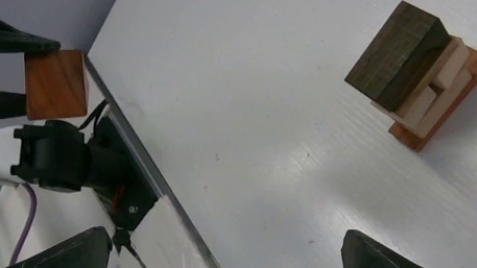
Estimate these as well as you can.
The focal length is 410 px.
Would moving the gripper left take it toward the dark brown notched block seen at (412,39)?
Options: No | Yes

No

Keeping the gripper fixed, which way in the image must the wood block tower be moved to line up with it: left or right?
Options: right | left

left

